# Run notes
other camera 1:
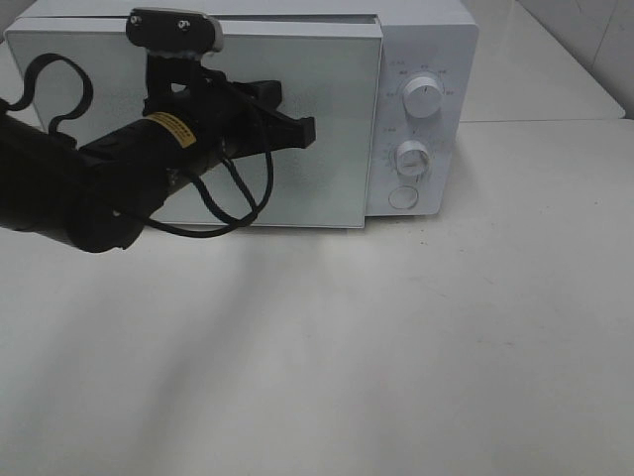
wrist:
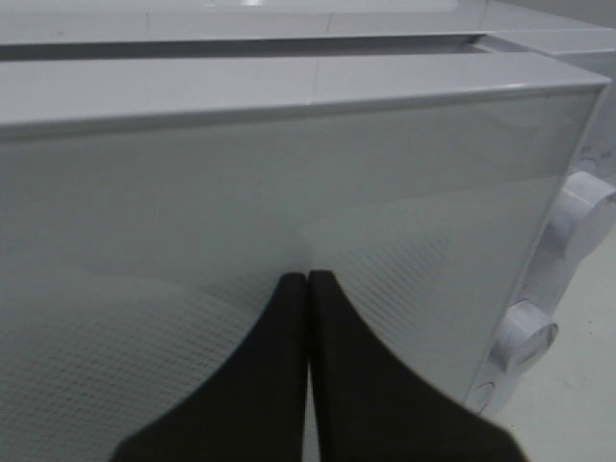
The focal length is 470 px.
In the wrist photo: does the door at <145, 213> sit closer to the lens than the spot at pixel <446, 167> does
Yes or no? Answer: yes
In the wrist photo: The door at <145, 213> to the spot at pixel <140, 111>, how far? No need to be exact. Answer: roughly 0.02 m
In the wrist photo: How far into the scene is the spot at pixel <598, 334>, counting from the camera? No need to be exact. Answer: roughly 0.43 m
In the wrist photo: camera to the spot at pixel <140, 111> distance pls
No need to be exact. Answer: roughly 0.09 m
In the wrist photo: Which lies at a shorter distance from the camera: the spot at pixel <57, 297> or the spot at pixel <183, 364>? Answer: the spot at pixel <57, 297>
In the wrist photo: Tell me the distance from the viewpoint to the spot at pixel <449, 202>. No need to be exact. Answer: roughly 0.14 m
